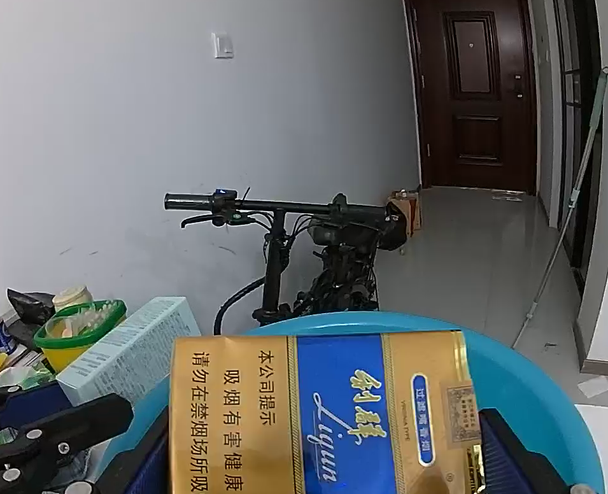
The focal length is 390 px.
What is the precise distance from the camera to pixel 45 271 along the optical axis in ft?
2.320

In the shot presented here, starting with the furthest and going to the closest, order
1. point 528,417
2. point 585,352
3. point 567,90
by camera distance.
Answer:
point 567,90
point 585,352
point 528,417

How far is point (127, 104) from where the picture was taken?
0.877 metres

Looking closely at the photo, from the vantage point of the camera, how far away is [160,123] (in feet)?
3.244

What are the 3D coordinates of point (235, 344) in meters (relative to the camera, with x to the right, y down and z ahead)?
(-0.018, 0.025, 0.100)

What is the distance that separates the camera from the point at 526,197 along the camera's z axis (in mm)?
3477

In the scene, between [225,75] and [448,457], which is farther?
[225,75]

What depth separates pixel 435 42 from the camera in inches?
131.73

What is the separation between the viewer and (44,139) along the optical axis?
2.239 ft

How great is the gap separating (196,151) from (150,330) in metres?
1.036

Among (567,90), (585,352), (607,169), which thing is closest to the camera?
(607,169)

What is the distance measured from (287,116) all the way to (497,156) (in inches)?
109.41

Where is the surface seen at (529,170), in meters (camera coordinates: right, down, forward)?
(2.210, -0.834, 3.401)

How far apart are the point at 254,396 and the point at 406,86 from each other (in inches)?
148.34

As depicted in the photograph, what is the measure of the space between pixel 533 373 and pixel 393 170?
2.931 meters

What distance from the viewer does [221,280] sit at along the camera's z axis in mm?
1273

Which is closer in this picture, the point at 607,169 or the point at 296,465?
the point at 296,465

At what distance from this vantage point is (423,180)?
3975mm

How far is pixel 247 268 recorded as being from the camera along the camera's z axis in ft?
4.585

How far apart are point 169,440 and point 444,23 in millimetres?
4113

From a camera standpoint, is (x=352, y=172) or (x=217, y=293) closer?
(x=217, y=293)

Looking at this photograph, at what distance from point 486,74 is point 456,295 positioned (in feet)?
8.178

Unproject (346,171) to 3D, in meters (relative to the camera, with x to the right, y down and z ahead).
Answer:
(0.231, -0.428, 2.176)
